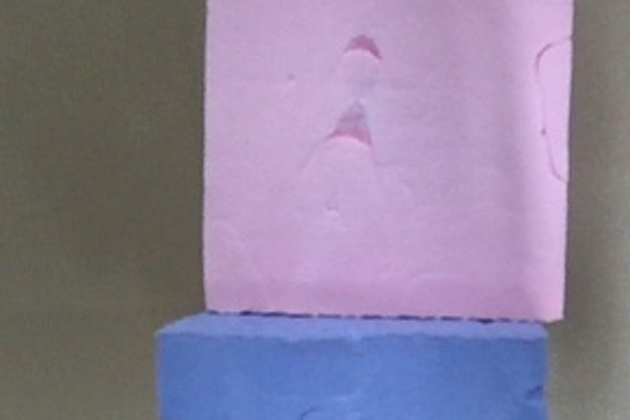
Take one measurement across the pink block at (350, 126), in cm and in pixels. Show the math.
True size ~ 6.0 cm
Opposite edges: (203, 124), (567, 130)
Apparent size = sqrt((567 - 203)**2 + (130 - 124)**2) = 364 px
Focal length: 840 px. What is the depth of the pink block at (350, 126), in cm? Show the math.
Depth = focal length * true size / apparent size = 840 * 6.0 / 364 = 13.8 cm
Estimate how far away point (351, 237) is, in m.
0.14
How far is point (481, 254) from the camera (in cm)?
13.7
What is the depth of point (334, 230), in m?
0.14
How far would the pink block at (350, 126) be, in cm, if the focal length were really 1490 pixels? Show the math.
Depth = focal length * true size / apparent size = 1490 * 6.0 / 364 = 24.6 cm
